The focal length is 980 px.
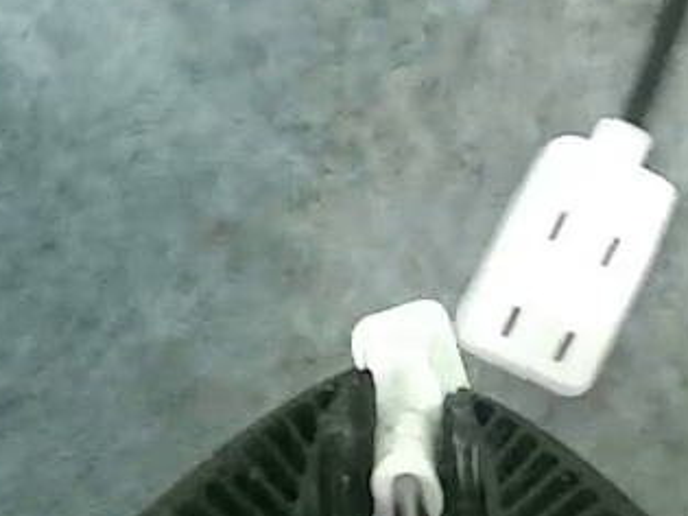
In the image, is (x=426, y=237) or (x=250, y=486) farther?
(x=426, y=237)

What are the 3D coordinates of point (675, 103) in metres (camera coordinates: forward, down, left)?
(0.212, -0.034, -0.074)

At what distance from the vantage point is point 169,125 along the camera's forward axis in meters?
0.218

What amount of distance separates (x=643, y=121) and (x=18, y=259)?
0.453 ft

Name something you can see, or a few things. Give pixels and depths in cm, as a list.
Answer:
- white rectangular outlet socket (571,261): 19.4 cm
- grey carpet (86,53): 21.8 cm
- small white two-prong plug (405,353): 15.0 cm

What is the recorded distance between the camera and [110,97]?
8.60 inches

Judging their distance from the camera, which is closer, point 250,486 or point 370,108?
point 250,486

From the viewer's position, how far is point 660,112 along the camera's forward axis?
0.697 feet

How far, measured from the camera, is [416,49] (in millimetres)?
215

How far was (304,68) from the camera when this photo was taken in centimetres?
21.6

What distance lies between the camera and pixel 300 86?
0.710 ft

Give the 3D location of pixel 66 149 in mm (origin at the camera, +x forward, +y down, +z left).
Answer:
(219, -23, 58)

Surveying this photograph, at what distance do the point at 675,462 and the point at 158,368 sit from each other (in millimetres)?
117

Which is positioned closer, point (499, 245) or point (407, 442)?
point (407, 442)

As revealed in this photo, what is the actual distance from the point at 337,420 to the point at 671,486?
120mm

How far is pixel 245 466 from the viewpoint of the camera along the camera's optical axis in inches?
4.47

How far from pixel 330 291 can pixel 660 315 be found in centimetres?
7.4

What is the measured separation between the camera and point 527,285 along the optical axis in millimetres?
195
